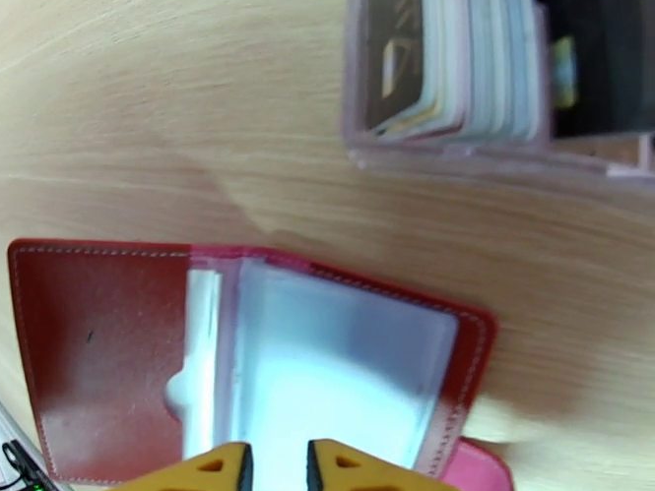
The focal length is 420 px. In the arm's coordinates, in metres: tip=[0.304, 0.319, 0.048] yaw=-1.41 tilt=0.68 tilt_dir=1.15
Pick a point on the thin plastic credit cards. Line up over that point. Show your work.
Thin plastic credit cards: pixel (433, 40)
Going straight down, the gripper lands at: (342, 405)
Gap right in the image ≈ 0.034 m
Gap up in the image ≈ 0.082 m
Image right, in the arm's axes = (cos(yaw), sin(yaw)) = (cos(-1.41), sin(-1.41)) = (0.160, -0.987)
Image up, in the arm's axes = (-sin(yaw), cos(yaw)) = (0.987, 0.160)
Move = gap right · image right + gap up · image up = 0.034 · (0.160, -0.987) + 0.082 · (0.987, 0.160) = (0.086, -0.020) m
Goal = tip + move = (0.304, 0.319) + (0.086, -0.020) = (0.390, 0.299) m
Length of the move = √(0.086² + (-0.020)²) = 0.088 m
Lined up before moving (within 0.02 m)? 0.088 ≥ 0.02, so no
